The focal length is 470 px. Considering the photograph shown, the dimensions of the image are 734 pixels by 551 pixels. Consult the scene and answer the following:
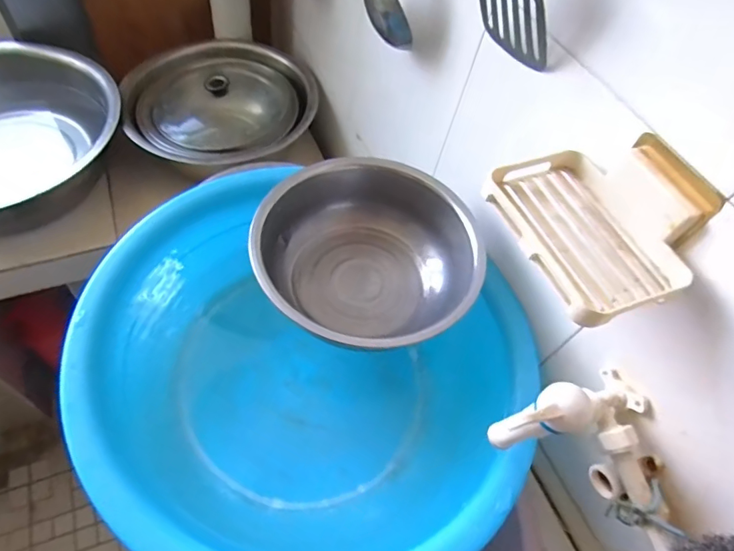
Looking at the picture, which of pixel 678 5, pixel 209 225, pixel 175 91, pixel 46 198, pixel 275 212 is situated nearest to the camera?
pixel 678 5

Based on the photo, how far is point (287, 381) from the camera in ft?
1.791

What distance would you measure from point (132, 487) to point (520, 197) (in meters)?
0.388

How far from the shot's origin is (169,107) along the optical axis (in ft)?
2.756

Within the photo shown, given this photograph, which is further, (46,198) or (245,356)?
(46,198)

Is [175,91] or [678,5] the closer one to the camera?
[678,5]

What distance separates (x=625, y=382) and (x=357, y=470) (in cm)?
27.2

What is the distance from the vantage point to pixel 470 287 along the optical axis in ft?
1.461

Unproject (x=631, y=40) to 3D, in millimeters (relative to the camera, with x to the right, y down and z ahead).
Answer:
(173, -155, 334)

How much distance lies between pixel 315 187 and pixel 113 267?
217mm

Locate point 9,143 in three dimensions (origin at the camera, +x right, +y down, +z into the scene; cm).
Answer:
(-67.5, -25.0, 83.3)

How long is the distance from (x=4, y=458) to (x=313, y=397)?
1.140 m

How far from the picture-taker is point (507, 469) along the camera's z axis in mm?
411

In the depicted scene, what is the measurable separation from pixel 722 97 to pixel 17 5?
3.481 ft

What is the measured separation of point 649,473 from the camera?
1.316 ft

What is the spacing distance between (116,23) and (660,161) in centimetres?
97.8

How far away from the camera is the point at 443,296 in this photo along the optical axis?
1.604ft

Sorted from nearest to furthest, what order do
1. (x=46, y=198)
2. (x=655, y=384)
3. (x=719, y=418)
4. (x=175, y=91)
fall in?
(x=719, y=418)
(x=655, y=384)
(x=46, y=198)
(x=175, y=91)

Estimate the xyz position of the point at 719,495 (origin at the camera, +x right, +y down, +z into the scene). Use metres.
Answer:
(0.245, 0.155, 0.361)

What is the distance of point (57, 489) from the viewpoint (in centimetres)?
114.1

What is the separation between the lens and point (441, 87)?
20.80 inches

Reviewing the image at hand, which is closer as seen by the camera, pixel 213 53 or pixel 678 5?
pixel 678 5

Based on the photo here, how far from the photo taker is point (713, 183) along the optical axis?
0.306 meters
